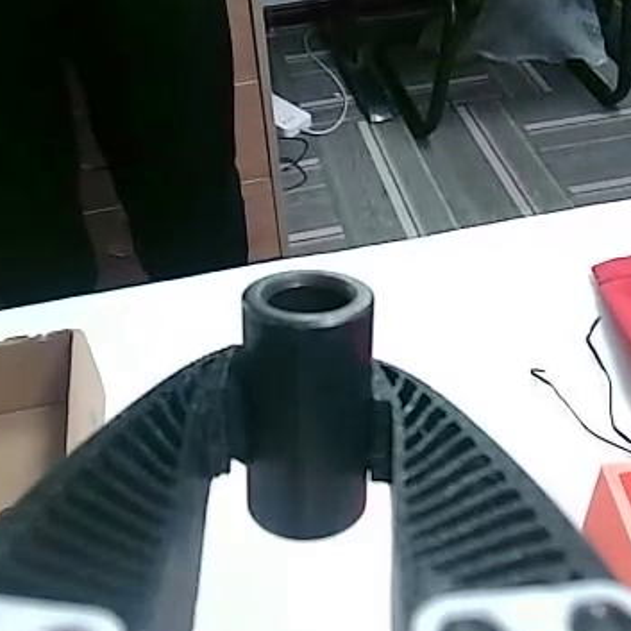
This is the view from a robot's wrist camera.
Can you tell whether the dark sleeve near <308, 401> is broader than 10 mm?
yes
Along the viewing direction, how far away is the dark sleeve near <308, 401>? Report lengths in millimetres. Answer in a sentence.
From the lens, the dark sleeve near <308, 401> is about 131 mm away.
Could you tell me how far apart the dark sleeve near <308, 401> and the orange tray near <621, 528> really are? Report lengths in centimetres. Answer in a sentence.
The 3D distance between the dark sleeve near <308, 401> and the orange tray near <621, 528> comes to 21.7 cm.
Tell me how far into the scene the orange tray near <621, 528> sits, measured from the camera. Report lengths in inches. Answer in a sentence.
The camera sees the orange tray near <621, 528> at a depth of 11.8 in.
